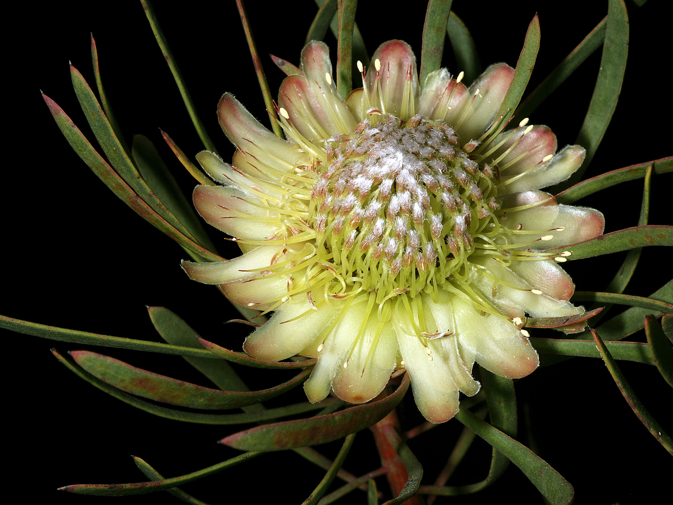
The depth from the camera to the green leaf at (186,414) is 0.10 meters.
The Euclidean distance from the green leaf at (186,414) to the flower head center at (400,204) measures 0.03 meters.
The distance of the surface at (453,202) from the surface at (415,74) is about 0.02 meters.
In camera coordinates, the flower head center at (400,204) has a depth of 0.11 meters.
